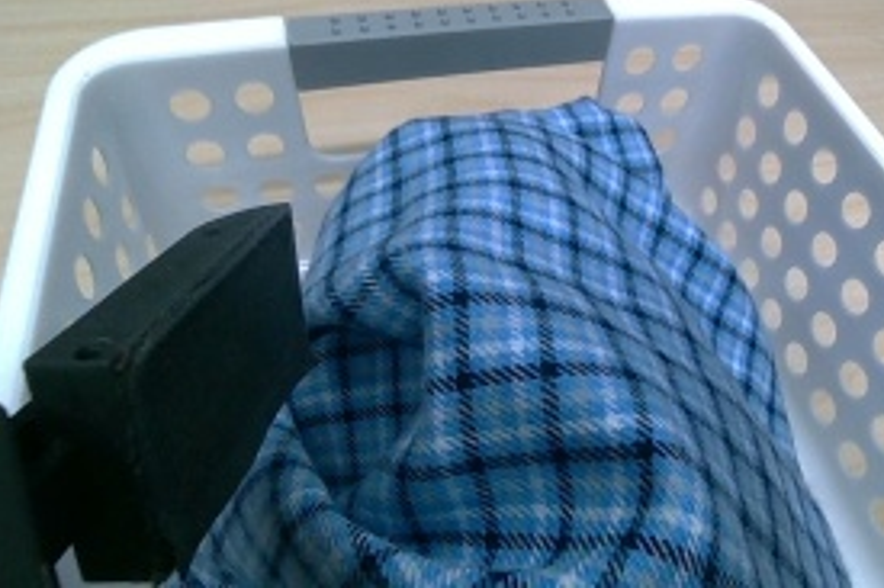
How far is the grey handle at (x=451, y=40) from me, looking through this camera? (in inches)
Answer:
6.6
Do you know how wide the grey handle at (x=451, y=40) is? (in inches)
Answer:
0.6
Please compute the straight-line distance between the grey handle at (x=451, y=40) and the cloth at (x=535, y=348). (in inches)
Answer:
3.9
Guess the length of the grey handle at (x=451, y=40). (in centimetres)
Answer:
7.9
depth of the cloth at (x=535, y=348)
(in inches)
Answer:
3.5
